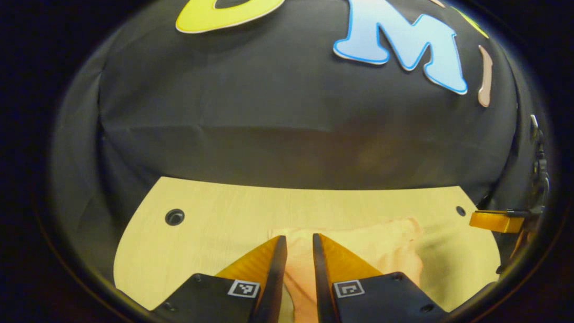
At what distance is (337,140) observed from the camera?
0.41 meters

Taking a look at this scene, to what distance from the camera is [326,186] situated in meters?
0.50

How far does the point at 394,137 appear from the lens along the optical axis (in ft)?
1.27

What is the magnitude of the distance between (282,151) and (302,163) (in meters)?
0.07

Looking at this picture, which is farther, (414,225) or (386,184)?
(386,184)

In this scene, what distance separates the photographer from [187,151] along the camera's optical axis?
0.45m

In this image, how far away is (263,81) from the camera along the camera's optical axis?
1.117 feet

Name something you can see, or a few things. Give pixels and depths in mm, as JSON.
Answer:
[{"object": "peach-pink shirt", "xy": [374, 251], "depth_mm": 294}, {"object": "pale wooden table", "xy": [217, 235], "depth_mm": 341}]

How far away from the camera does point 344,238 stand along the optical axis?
0.34 metres

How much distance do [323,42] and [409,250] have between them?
606 mm

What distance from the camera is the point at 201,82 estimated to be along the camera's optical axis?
34.0cm

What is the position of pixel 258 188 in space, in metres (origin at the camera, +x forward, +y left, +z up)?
(0.502, 0.087, -0.091)

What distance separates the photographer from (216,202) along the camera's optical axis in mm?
434

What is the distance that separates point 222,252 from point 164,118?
1.447ft

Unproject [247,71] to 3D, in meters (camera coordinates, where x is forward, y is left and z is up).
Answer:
(0.329, 0.096, 0.233)

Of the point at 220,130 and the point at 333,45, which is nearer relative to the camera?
the point at 333,45

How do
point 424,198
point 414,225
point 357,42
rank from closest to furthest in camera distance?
point 357,42 → point 414,225 → point 424,198

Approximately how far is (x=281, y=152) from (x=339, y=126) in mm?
166
